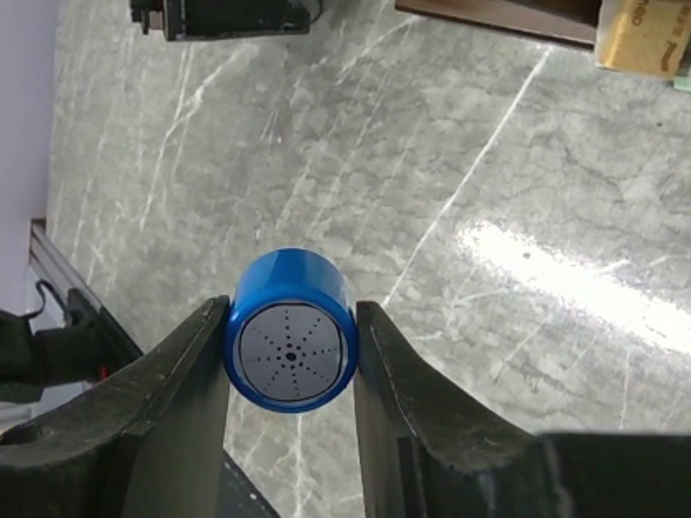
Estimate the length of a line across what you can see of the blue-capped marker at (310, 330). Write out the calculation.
Real size ≈ 2.5 cm
Edges: (227, 330), (357, 330)
Size in the image = 357 − 227 = 130 px
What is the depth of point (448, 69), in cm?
32.4
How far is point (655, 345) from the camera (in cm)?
25.0
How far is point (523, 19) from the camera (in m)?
0.27
